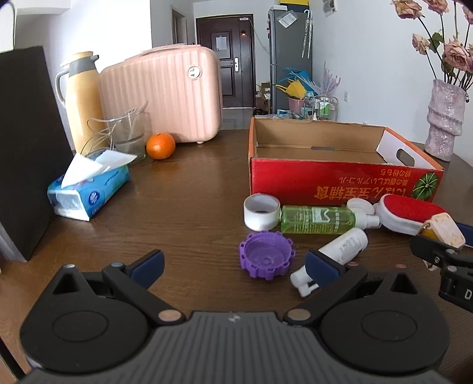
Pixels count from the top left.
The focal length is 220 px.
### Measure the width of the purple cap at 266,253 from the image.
5.2 cm

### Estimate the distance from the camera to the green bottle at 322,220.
23.2 cm

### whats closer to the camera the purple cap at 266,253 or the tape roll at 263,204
the purple cap

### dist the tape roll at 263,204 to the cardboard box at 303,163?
7.2 cm

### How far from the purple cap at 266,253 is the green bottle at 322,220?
7.3 cm

